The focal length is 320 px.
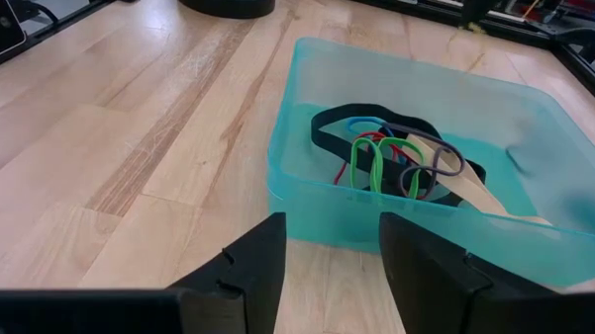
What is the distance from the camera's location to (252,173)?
0.853ft

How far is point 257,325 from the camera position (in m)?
0.07

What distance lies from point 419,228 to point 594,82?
0.62 metres

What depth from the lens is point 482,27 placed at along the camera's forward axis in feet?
2.02

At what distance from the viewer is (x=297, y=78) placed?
314 millimetres

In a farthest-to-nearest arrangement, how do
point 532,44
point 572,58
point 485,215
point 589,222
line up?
point 532,44 > point 572,58 > point 589,222 > point 485,215

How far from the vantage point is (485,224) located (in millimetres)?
187

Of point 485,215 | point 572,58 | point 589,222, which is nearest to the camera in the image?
point 485,215

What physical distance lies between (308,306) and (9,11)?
0.37 metres

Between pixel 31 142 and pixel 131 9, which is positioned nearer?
pixel 31 142

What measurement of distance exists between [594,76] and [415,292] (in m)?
0.64

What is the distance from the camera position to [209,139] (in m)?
0.28

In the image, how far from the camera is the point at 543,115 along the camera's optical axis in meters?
0.30

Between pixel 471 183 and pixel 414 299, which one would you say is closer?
pixel 414 299

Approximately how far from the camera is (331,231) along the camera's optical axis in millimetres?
212

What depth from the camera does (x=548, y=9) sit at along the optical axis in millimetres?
3473

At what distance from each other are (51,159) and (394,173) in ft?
0.83

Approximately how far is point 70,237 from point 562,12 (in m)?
4.75

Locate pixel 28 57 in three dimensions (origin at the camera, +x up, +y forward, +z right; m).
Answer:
(0.107, 0.317, -0.264)

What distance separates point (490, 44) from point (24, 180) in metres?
0.69

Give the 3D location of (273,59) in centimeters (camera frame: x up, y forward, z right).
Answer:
(13.3, 39.9, -2.9)

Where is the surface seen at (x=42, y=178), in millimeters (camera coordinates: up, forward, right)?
(-8, 224, -178)

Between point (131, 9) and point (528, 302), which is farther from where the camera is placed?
point (131, 9)
